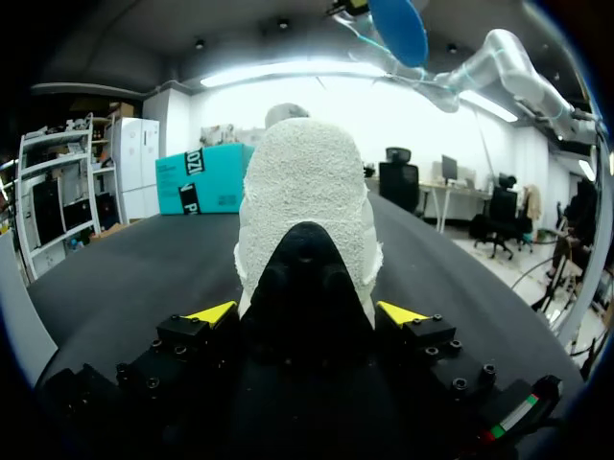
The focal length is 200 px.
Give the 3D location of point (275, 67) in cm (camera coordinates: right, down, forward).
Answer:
(-46.8, -247.2, 219.8)

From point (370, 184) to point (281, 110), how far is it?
2.592 m

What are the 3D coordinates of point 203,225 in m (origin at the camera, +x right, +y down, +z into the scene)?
(-0.199, -0.019, 0.354)

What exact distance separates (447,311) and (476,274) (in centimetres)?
9.7

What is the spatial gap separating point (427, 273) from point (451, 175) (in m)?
3.384

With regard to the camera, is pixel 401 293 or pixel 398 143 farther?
pixel 398 143

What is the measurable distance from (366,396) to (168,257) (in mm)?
260

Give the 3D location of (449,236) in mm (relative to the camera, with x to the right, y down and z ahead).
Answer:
(2134, 14, 2514)

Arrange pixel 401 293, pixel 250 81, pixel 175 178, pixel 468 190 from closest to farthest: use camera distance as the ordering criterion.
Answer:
pixel 401 293 → pixel 175 178 → pixel 468 190 → pixel 250 81

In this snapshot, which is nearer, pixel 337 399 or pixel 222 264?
pixel 337 399

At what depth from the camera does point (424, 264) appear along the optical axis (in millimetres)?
202

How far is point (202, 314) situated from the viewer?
0.280ft

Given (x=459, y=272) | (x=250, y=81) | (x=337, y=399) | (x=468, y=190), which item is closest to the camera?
(x=337, y=399)

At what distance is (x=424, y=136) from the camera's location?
267.9 centimetres

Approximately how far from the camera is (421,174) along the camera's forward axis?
2.881 m

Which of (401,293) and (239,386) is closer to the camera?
(239,386)

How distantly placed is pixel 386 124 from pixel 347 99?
0.730 m

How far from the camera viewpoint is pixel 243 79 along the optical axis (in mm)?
2648

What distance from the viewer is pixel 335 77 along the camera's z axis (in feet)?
8.347

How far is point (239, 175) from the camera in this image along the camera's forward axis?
16.08 inches

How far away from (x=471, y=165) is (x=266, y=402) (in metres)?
4.252

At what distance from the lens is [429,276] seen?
0.176 m

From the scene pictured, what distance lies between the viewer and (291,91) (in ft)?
8.851
